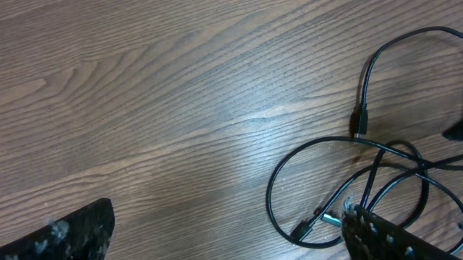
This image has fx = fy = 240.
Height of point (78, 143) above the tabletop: 0.00 meters.
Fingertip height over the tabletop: 0.18 meters.
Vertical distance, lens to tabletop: 0.27 meters.
